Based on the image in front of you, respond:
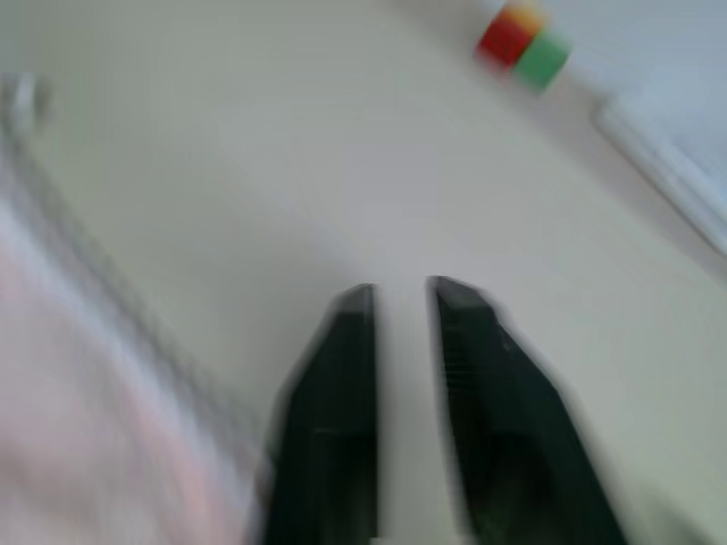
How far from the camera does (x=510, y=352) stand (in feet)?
0.23

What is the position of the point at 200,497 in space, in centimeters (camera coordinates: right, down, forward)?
(-5.1, 7.3, 14.3)

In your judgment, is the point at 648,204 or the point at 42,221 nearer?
the point at 42,221

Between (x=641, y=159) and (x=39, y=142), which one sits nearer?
(x=39, y=142)

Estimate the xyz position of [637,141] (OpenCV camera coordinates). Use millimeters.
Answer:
(299, -140, 473)

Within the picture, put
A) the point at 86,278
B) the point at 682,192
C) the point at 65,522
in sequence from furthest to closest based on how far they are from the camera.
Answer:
the point at 682,192 > the point at 86,278 > the point at 65,522

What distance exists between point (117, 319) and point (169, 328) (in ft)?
0.06

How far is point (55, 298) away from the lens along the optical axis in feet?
0.53

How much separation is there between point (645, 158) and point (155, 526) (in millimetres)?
518

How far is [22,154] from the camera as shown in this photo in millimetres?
197

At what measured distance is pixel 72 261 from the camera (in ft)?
0.57

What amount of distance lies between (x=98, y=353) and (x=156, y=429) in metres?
0.03

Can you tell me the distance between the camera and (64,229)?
0.18 m

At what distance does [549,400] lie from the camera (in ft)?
0.21

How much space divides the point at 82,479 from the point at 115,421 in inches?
0.72

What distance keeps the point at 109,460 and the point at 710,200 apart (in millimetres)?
542

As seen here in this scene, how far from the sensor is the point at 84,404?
143 millimetres

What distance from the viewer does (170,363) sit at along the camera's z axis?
0.542 feet

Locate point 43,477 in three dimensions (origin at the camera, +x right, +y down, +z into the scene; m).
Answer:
(-0.092, 0.061, 0.130)

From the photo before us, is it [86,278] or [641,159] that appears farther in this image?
[641,159]

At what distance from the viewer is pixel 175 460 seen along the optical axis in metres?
0.15

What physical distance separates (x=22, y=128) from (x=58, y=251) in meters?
0.08

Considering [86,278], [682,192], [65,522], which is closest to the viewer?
[65,522]
